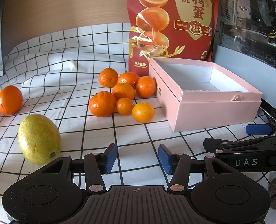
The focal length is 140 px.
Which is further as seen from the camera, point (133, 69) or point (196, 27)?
point (133, 69)

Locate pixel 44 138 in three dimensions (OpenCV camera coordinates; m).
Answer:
(-0.101, 0.028, 0.122)

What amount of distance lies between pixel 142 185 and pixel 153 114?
0.355ft

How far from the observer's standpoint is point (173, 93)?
0.631 feet

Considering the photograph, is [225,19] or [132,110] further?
[225,19]

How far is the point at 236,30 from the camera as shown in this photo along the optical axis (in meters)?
0.298

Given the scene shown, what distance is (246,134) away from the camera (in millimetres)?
190

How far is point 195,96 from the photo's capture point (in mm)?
169

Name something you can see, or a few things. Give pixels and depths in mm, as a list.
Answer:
- checkered cloth (132,133): 198 mm
- checked cloth (62,67): 331 mm
- pink box (206,96): 171 mm
- oranges (123,91): 247 mm

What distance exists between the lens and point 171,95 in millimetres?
202

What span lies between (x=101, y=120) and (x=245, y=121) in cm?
27.8

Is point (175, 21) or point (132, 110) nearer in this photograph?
point (132, 110)

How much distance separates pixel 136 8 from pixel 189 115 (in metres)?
0.304

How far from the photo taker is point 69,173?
0.237 feet

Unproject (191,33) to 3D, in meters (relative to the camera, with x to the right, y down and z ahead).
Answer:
(0.144, -0.210, 0.304)

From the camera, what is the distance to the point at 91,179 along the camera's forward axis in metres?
0.065

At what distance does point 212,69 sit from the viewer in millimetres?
351

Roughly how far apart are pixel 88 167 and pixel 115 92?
18.6 centimetres
